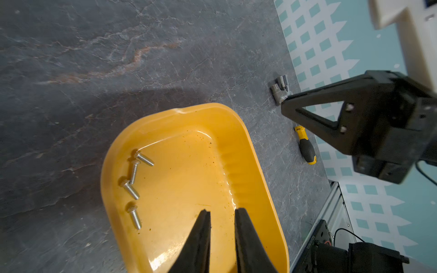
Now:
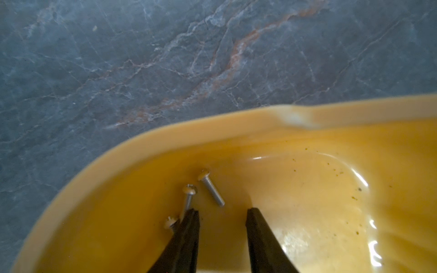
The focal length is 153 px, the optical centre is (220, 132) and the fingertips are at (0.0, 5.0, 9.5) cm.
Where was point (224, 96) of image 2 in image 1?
[133, 75]
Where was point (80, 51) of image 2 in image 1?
[1, 24]
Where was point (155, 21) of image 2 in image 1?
[78, 24]
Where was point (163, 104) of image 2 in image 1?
[90, 74]
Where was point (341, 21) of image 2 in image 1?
[186, 53]
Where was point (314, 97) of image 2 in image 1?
[179, 82]
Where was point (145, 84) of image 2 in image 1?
[74, 59]
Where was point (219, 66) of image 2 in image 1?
[127, 59]
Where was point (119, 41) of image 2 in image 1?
[45, 27]
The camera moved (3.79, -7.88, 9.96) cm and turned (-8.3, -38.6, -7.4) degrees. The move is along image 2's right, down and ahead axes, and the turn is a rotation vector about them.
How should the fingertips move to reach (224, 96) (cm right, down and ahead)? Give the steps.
Match in image 1: (133, 75)
Lens distortion: small, but non-square pixels can throw off triangulation
Depth by eye ~ 10.5 cm
Right of the camera ~ 0.3 cm
Down from the camera ~ -2.3 cm
Offset = (right, down, depth) - fingertips = (0.3, -2.3, 10.5) - (0.0, 5.0, 9.5) = (0.3, -7.3, 1.0) cm
Between the fingers? no
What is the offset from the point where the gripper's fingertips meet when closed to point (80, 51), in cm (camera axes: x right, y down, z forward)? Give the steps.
Match in image 1: (1, 24)
Lens distortion: small
With the camera's turn undone = (1, 24) rotated by (8.3, 38.6, 7.4) degrees = (177, 29)
Parallax in x = 177 - 80 = 97 px
Pixels from centre = 177 - 220 = -43 px
Depth = (focal length * move right - pixels from centre * move ahead) / parallax = (153 * 3.79 - (-43) * 9.96) / 97 = (579.87 - (-428.28)) / 97 = 1008.15 / 97 = 10.4 cm
Right of the camera ~ -9.5 cm
Down from the camera ~ -5.2 cm
Offset = (right, down, depth) - fingertips = (-9.5, -5.2, 10.4) - (0.0, 5.0, 9.5) = (-9.5, -10.2, 0.9) cm
Between the fingers? no
